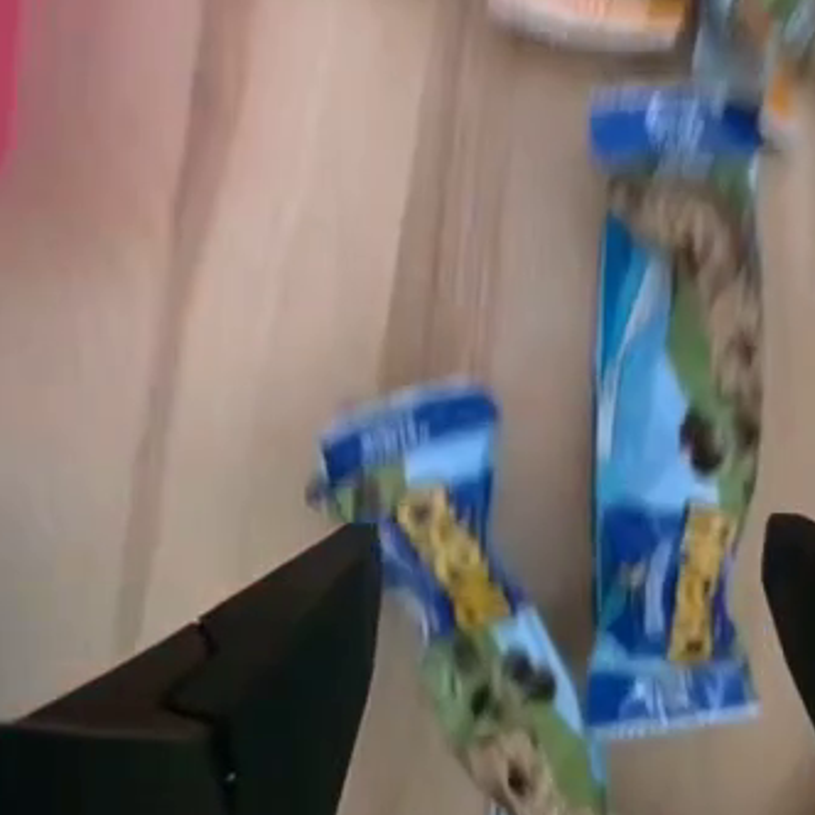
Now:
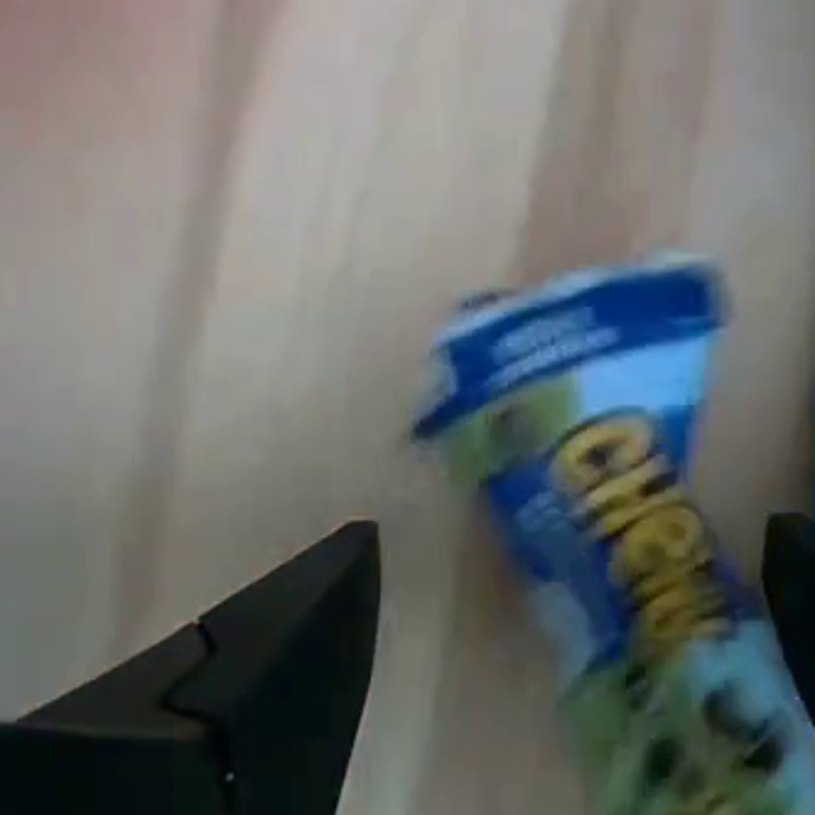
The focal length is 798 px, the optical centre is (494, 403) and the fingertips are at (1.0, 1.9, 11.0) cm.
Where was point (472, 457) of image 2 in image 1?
[346, 507]
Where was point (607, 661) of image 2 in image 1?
[441, 637]
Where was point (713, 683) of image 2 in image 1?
[502, 647]
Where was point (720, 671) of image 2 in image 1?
[506, 639]
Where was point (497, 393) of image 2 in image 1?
[357, 475]
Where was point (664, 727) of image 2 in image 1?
[480, 678]
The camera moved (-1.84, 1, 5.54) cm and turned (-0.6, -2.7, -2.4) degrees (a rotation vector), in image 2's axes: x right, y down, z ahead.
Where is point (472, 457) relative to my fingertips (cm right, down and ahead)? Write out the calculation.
In image 1: (346, 507)
Lens distortion: small
With the camera's turn undone = (346, 507) rotated by (0.6, 2.7, 2.4) degrees = (381, 492)
Shift in x = 381 - 472 = -91 px
Pixels from centre = 381 - 494 = -113 px
Depth = (focal length · move right - pixels from centre · move ahead) / shift = (798 · (-1.84) - (-113) · 5.54) / (-91) = (-1468.32 - (-626.02)) / (-91) = -842.3 / (-91) = 9.3 cm
Right of the camera = (x - centre x) · depth / focal length = (472 - 494) · 9.3 / 798 = -0.3 cm
Down from the camera = (y - centre y) · depth / focal length = (457 - 403) · 9.3 / 798 = 0.6 cm
From the fingertips = (right, down, depth) - fingertips = (-0.3, 0.6, 9.3) - (1.0, 1.9, 11.0) = (-1.3, -1.3, -1.7) cm
Is that point where the fingertips would close? maybe
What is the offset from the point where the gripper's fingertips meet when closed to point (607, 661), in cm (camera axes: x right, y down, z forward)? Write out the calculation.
In image 1: (441, 637)
Lens distortion: small
With the camera's turn undone = (441, 637) rotated by (0.6, 2.7, 2.4) degrees = (469, 626)
Shift in x = 469 - 607 = -138 px
Pixels from centre = 469 - 494 = -25 px
Depth = (focal length · move right - pixels from centre · move ahead) / shift = (798 · (-1.84) - (-25) · 5.54) / (-138) = (-1468.32 - (-138.5)) / (-138) = -1329.82 / (-138) = 9.6 cm
Right of the camera = (x - centre x) · depth / focal length = (607 - 494) · 9.6 / 798 = 1.4 cm
Down from the camera = (y - centre y) · depth / focal length = (661 - 403) · 9.6 / 798 = 3.1 cm
From the fingertips = (right, down, depth) - fingertips = (1.4, 3.1, 9.6) - (1.0, 1.9, 11.0) = (0.4, 1.2, -1.4) cm
Is that point where the fingertips would close? yes
